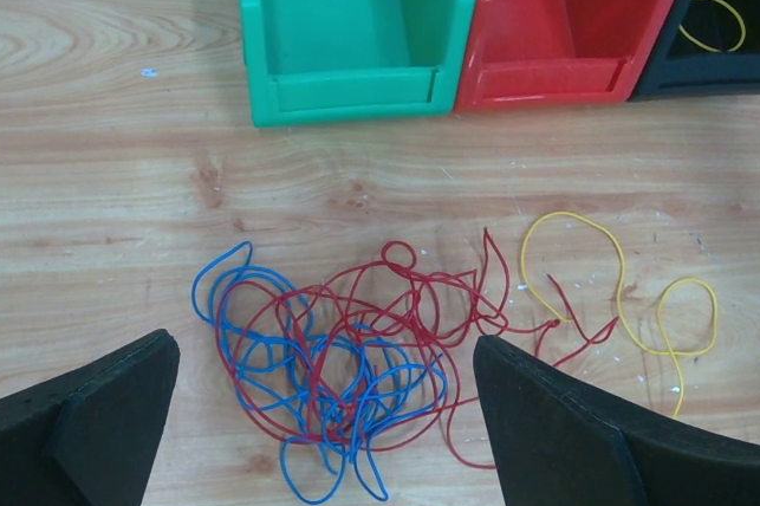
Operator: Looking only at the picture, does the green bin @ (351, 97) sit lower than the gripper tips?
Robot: no
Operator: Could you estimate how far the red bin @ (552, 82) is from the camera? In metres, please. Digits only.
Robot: 0.309
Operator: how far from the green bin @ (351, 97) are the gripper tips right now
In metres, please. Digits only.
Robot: 0.190
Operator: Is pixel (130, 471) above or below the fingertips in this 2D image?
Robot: below
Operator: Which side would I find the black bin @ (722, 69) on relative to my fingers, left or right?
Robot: right
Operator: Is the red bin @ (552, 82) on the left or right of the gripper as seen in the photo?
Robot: right
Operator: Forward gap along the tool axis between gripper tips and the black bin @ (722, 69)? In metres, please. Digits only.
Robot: 0.237
